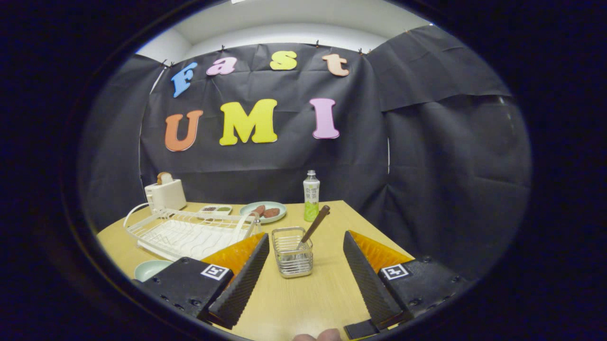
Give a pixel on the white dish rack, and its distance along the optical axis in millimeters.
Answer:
(188, 230), 360 millimeters

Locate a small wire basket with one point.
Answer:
[292,252]

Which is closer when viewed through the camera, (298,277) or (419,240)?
(298,277)

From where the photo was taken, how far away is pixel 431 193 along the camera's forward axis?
606 millimetres

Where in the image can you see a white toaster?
[164,192]

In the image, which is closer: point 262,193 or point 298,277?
point 298,277

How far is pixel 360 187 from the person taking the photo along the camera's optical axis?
37.48 inches

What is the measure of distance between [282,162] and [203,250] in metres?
0.69

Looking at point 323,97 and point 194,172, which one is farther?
point 323,97

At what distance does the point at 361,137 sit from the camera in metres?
0.93

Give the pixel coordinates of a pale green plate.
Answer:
[149,269]

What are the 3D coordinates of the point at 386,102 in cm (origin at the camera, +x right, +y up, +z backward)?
(53.5, 56.4, -82.9)

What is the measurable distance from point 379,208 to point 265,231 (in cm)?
81.4

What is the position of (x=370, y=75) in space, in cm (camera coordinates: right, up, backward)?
(47.8, 87.2, -85.1)

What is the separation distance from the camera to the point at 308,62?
0.83 m

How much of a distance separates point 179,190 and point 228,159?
370 millimetres

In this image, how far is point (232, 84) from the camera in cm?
75.2

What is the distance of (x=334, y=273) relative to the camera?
268mm

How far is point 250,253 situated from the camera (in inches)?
3.95

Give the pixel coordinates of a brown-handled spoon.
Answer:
(314, 226)

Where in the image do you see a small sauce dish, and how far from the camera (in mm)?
[216,208], 618 mm

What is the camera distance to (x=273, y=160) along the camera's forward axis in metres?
0.87

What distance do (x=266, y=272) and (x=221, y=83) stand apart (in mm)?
1181
